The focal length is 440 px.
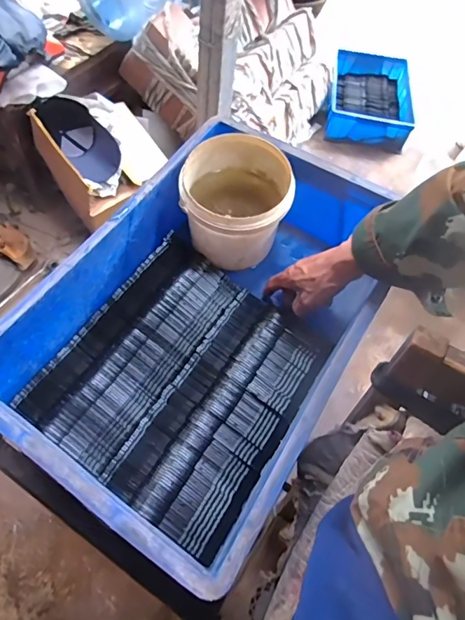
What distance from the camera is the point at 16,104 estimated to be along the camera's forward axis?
1.22 meters

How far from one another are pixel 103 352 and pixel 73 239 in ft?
3.43

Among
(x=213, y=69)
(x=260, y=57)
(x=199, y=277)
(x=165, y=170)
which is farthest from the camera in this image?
(x=260, y=57)

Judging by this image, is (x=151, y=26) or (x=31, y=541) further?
(x=151, y=26)

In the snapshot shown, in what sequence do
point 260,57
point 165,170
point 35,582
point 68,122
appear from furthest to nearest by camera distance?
point 260,57 → point 68,122 → point 35,582 → point 165,170

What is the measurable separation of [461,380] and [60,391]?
46.6cm

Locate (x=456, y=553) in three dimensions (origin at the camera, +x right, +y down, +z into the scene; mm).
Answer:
(126, 136, 269)

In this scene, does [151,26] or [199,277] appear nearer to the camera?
[199,277]

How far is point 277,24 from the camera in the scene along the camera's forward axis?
1718 millimetres

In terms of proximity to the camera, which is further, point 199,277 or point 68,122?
point 68,122

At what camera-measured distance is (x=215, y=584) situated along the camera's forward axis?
15.24 inches

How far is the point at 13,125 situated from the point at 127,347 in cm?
103.5

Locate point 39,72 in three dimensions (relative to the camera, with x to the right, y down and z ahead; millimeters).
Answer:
(-604, -742, 1299)

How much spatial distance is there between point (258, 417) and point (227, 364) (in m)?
0.08

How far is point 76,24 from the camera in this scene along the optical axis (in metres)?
1.46

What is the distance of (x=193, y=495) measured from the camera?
53.6 centimetres

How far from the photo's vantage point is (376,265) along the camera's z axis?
18.84 inches

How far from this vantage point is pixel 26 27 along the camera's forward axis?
1.17 metres

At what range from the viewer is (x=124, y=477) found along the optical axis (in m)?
0.54

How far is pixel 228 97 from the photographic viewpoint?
1320mm

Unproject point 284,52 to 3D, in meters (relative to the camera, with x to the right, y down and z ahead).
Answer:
(0.206, -1.019, 1.685)

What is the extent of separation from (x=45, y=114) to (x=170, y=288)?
3.328ft

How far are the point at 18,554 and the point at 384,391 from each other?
3.337ft
